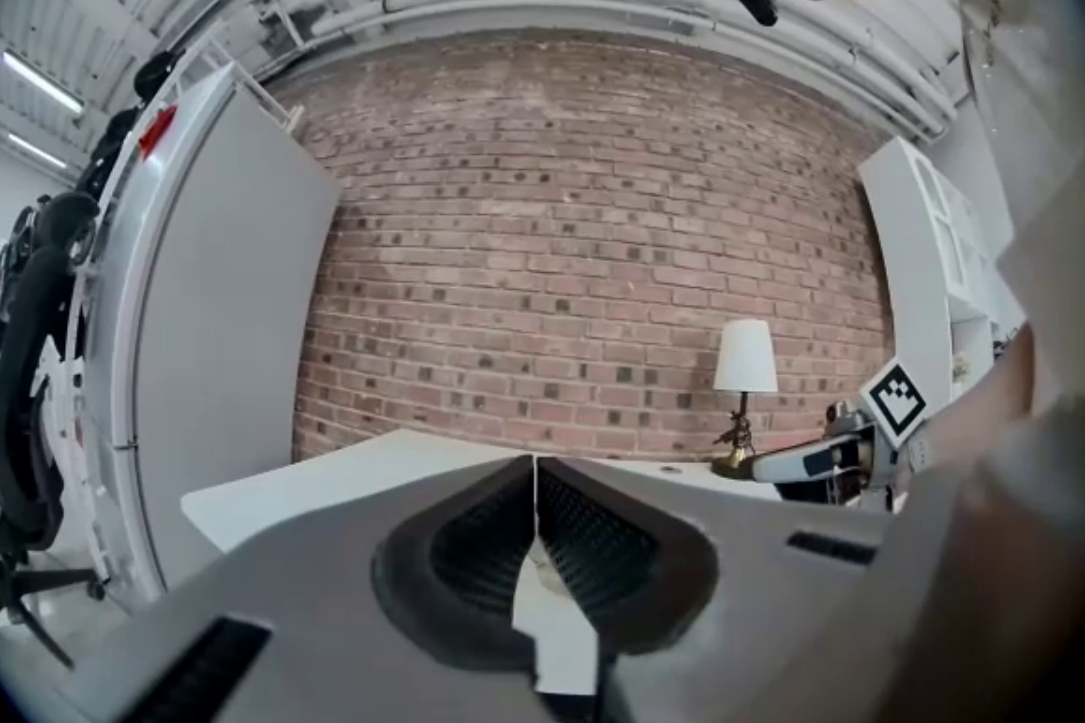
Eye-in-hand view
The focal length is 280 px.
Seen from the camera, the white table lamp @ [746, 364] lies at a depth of five hundred sixty-four millimetres.
